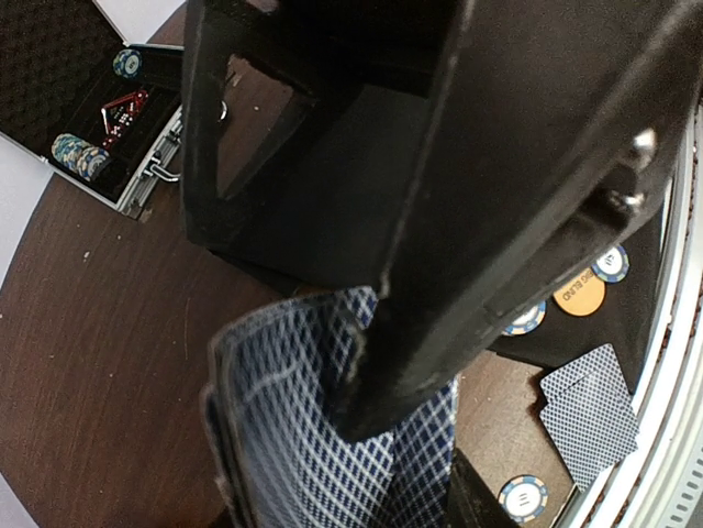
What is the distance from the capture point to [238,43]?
83 millimetres

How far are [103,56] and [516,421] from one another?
0.636 meters

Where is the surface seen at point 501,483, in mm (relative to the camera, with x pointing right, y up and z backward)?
(106, -158, -236)

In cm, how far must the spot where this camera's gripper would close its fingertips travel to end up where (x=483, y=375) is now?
18.9

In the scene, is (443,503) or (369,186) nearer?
(443,503)

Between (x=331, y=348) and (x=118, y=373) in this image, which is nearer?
(x=331, y=348)

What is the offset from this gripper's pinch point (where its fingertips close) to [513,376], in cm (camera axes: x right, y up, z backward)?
(11.3, -2.4, -16.2)

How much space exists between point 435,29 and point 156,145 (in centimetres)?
33.5

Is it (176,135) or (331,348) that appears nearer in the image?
(331,348)

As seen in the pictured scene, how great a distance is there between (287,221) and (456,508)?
26.5cm

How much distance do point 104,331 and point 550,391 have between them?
1.334 ft

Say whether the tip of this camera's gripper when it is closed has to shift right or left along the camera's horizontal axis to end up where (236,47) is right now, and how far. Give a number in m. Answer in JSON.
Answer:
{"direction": "left", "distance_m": 0.035}

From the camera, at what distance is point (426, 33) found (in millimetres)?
79

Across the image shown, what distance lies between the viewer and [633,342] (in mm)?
235

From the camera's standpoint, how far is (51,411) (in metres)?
0.300

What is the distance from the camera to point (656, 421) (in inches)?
8.84

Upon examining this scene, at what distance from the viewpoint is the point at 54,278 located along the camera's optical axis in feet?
1.115

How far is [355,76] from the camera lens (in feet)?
0.372

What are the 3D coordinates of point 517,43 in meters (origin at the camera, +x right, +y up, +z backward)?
(0.015, 0.022, -0.028)

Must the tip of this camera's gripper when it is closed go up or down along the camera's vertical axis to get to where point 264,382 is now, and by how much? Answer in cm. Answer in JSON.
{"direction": "up", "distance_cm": 3.5}

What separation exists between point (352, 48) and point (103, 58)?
19.39 inches

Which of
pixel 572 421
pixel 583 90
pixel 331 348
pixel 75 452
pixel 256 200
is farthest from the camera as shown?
pixel 75 452

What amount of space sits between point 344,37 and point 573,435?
283mm

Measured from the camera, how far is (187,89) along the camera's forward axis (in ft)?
0.271

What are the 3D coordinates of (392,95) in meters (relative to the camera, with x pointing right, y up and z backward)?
(0.029, 0.171, -0.324)

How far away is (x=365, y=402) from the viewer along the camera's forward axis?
0.060 m

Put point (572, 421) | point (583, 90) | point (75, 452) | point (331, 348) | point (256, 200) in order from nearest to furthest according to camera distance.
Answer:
point (583, 90), point (331, 348), point (256, 200), point (572, 421), point (75, 452)
